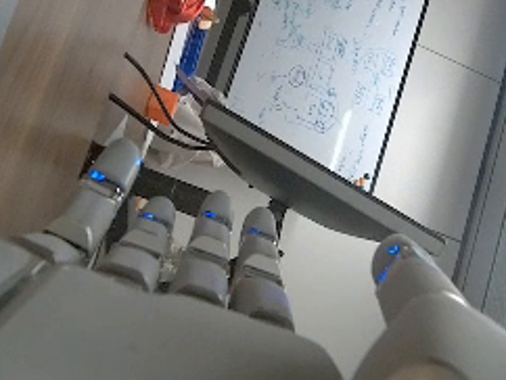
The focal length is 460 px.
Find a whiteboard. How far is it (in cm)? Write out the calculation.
Location: (329, 42)
Opposite edges: (254, 15), (406, 65)
Span in the image = √((406 - 254)² + (65 - 15)²) = 160 px
Real span ≈ 75.9 cm
Depth = focal length × real span / span in the image = 460 × 75.9 / 160 = 218.2 cm
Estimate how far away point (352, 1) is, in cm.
221.4
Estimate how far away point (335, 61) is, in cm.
215.4
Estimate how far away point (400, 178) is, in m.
2.469
